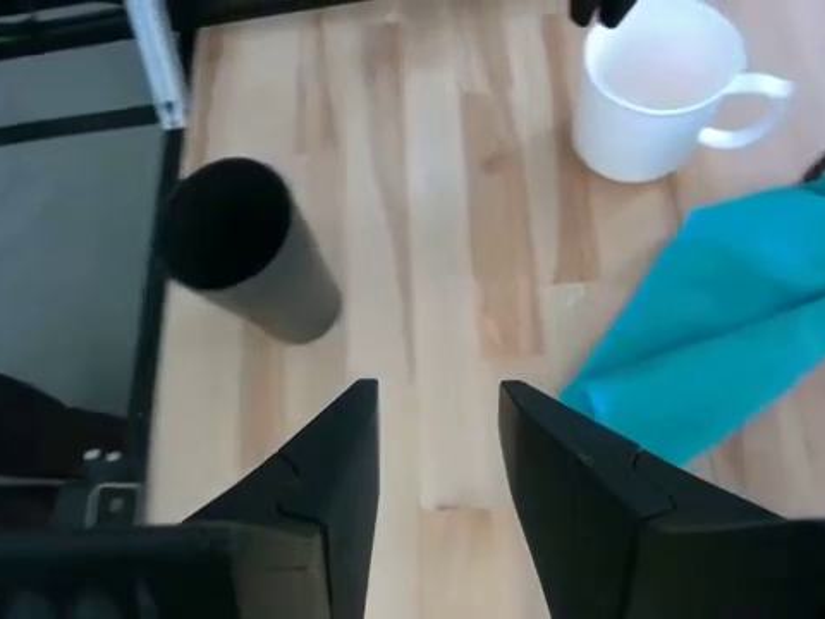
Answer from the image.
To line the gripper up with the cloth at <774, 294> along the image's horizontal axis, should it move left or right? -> right
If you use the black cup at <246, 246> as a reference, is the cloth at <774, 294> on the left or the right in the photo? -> right
